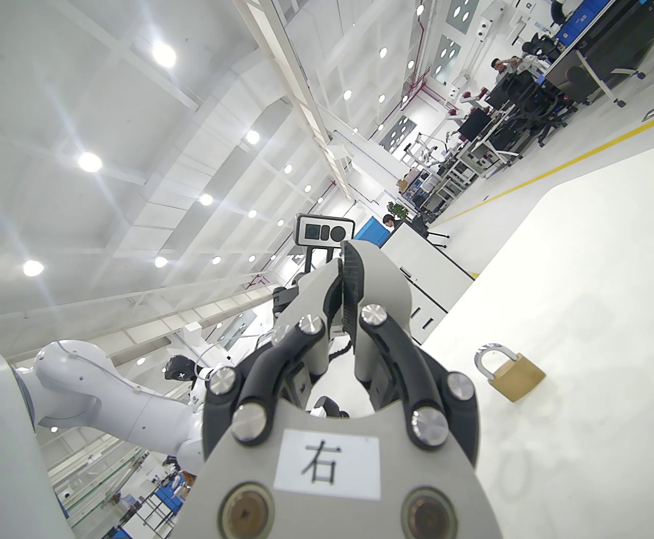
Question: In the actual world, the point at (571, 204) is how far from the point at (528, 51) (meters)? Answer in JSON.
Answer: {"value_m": 4.37}

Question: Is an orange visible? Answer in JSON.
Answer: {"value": false}

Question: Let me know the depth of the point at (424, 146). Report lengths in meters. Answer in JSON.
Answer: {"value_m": 6.02}

